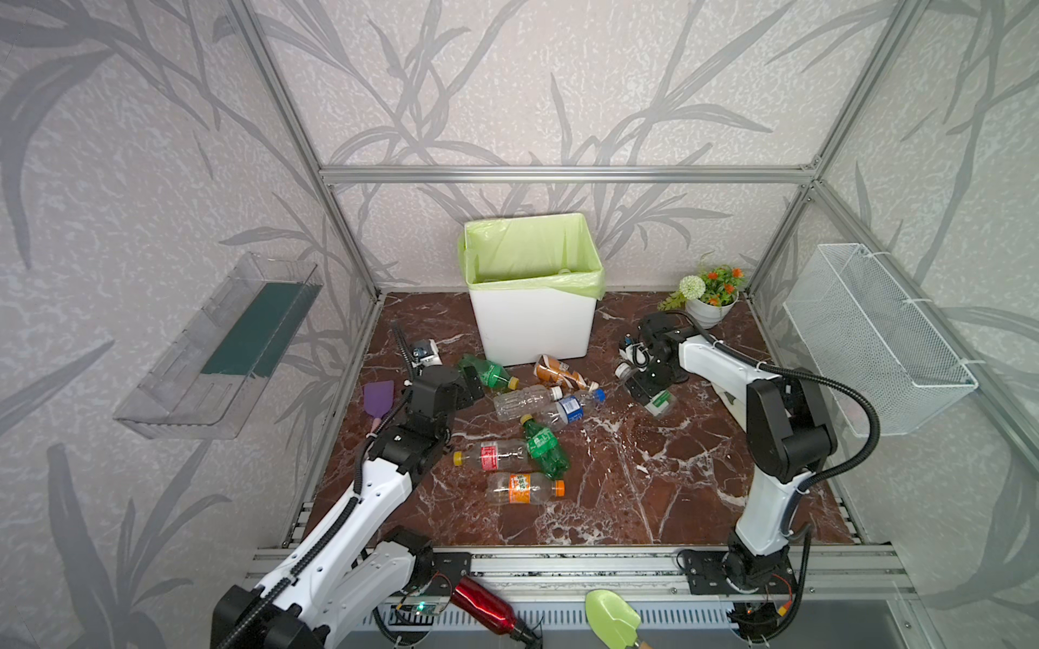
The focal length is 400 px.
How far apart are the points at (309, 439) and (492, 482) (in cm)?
47.4
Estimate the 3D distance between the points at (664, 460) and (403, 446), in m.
0.595
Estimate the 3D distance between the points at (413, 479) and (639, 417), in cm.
58.5
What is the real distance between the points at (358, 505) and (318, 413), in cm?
62.4
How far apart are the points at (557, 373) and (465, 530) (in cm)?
39.6
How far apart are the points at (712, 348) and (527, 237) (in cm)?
53.4
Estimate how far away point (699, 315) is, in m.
1.089
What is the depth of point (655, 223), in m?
1.112
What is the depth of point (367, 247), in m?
1.154
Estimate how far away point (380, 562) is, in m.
0.593
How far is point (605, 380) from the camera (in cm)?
103.7
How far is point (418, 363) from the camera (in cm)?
65.8
